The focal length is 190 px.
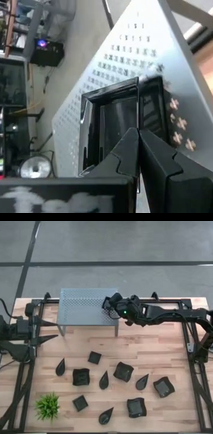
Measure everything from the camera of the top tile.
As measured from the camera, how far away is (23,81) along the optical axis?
5096 mm

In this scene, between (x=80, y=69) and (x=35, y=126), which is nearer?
(x=80, y=69)

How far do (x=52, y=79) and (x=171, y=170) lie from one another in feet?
12.990

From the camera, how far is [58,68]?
357.2 centimetres

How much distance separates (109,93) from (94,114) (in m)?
0.023

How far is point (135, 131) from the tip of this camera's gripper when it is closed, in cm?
1.3

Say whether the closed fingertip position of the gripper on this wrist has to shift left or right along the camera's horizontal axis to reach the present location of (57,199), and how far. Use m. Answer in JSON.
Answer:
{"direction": "left", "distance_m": 0.029}

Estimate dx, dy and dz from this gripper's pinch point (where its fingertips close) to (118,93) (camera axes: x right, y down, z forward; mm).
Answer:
(-12, -27, 35)

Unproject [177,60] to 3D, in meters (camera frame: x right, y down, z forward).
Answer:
(0.053, -0.034, 0.138)

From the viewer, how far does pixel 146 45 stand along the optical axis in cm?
16.7

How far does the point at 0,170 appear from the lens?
11.746 ft

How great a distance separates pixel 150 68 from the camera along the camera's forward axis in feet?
0.534

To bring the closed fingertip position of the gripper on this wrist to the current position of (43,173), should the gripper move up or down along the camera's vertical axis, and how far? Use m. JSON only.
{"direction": "down", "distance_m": 1.123}

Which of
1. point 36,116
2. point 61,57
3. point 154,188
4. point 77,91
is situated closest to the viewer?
point 154,188

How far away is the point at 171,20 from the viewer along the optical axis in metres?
0.150

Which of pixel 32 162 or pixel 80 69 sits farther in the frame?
pixel 32 162

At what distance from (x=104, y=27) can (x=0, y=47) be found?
2.368 m

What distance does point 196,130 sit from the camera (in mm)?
123

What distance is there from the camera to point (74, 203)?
0.034 meters

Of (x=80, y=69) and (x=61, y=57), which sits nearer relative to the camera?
(x=80, y=69)

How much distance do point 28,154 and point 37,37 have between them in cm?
239.7

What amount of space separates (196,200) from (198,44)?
0.283 metres

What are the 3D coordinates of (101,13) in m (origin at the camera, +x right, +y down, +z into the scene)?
(-0.056, -1.096, 2.256)

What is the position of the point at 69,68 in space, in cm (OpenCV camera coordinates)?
(-57.5, -60.2, 308.9)

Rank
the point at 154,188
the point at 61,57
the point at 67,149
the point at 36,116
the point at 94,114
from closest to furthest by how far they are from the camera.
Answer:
the point at 154,188, the point at 94,114, the point at 67,149, the point at 61,57, the point at 36,116

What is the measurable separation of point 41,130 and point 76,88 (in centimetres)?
434.1

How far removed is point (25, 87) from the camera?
5045 mm
